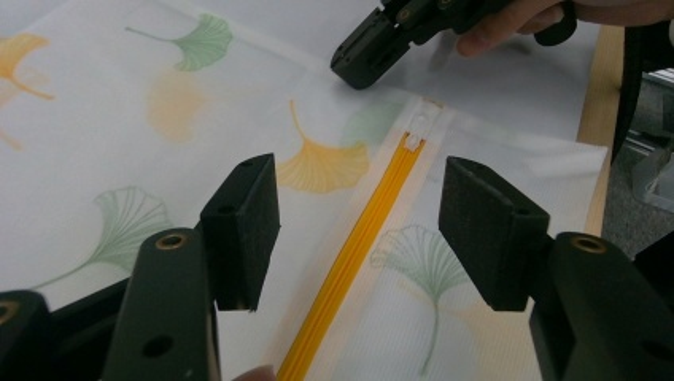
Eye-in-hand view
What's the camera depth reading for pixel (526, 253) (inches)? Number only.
3.1
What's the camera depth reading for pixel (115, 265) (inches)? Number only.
5.5
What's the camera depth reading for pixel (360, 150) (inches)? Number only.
7.2
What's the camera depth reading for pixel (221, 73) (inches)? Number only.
7.9
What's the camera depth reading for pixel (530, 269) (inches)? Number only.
3.2
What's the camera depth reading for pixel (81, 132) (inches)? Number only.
6.8
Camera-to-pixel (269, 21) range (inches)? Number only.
9.1
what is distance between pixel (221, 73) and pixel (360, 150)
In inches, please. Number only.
3.7
